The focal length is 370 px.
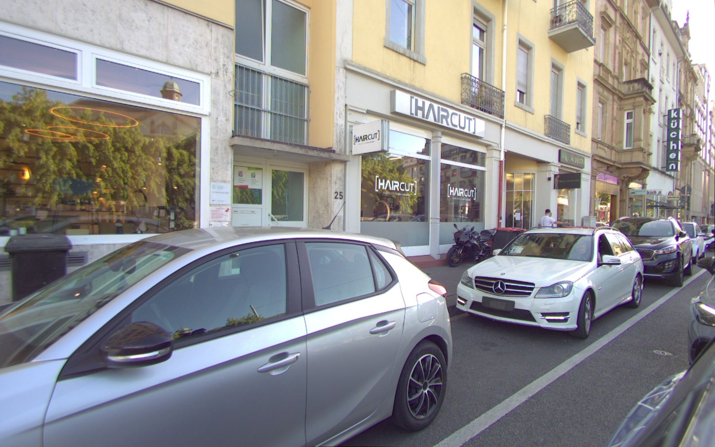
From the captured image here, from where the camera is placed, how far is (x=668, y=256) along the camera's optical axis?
28.2 feet

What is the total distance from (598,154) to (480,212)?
10.2m

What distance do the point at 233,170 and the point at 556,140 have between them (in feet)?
43.5

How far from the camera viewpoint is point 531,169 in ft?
50.2

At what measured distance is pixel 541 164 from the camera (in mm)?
15431

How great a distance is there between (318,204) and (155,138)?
437 centimetres

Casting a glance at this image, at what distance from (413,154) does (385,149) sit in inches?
42.5

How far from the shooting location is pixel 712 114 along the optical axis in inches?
1986

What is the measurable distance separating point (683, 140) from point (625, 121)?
12.5 metres

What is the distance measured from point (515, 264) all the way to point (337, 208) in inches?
146

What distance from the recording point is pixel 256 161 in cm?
750

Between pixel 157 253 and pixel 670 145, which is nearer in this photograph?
pixel 157 253

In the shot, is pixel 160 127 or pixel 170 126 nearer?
pixel 170 126

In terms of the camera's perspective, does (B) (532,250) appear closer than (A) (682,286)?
Yes

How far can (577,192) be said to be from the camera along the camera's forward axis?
17.7m

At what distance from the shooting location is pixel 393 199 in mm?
16118

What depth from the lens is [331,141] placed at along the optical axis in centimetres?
771

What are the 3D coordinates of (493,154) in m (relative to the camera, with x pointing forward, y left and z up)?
(12.03, -4.57, 2.04)

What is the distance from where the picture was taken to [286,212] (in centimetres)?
912

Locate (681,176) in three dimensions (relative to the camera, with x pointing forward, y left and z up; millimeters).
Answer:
(34563, -30758, 3894)

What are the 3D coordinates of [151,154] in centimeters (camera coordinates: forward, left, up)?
(928, 506, 157)

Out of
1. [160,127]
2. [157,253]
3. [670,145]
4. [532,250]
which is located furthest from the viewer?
[670,145]

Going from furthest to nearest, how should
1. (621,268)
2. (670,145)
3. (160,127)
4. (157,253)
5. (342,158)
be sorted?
1. (670,145)
2. (160,127)
3. (342,158)
4. (621,268)
5. (157,253)
